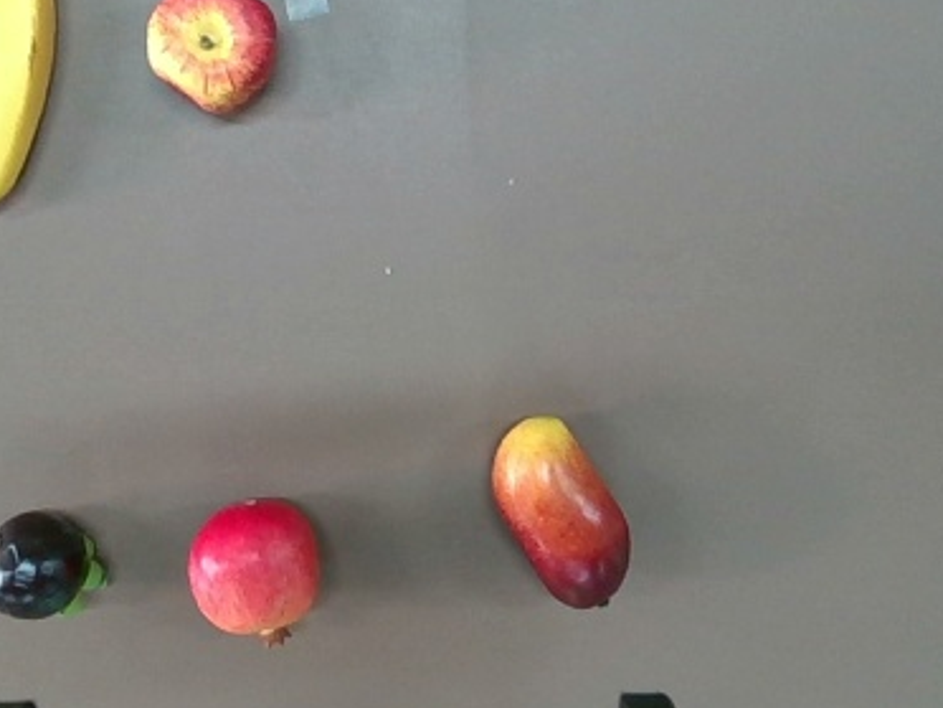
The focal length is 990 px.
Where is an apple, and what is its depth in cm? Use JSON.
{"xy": [214, 31], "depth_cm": 51.1}
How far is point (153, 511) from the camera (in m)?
0.613
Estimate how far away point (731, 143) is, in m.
0.583
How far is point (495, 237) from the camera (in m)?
0.589
